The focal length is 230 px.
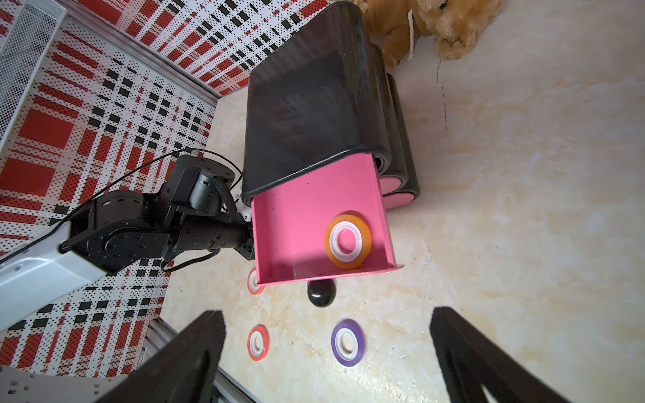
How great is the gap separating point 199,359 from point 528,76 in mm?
441

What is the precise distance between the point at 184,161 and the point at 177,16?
52.5 cm

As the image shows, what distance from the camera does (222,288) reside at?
55.1cm

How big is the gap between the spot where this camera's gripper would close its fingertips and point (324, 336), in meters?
0.321

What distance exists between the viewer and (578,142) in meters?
0.258

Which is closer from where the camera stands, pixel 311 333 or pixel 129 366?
pixel 311 333

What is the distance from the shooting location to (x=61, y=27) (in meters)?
0.552

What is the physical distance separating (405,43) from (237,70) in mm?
562

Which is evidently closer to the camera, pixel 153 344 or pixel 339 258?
pixel 339 258

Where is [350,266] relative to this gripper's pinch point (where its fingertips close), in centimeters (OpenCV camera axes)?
(2.7, 1.8, 14.7)

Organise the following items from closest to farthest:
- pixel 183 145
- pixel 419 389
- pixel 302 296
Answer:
pixel 419 389 → pixel 302 296 → pixel 183 145

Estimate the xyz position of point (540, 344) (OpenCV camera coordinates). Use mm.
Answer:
(226, 143, 236)

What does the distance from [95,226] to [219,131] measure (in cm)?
61.4

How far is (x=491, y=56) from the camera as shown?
0.337m

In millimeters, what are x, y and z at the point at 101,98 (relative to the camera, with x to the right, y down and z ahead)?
(-612, -254, 619)

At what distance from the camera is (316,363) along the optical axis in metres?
0.368

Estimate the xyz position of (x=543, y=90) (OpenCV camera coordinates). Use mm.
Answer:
(282, -129, 290)

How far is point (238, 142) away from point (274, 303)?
46.5 cm

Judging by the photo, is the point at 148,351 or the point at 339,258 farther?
the point at 148,351

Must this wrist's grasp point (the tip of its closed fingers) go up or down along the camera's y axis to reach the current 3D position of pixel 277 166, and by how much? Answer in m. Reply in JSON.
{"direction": "up", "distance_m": 0.084}

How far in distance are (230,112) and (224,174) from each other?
563mm

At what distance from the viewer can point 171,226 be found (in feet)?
0.956

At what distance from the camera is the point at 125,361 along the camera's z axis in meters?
0.644

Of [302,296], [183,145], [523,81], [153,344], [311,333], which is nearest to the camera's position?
[523,81]

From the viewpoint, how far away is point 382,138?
0.223 m

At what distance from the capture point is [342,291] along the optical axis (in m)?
0.375

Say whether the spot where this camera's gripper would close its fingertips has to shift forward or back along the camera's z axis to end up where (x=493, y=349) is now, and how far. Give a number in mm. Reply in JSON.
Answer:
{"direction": "back", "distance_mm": 24}
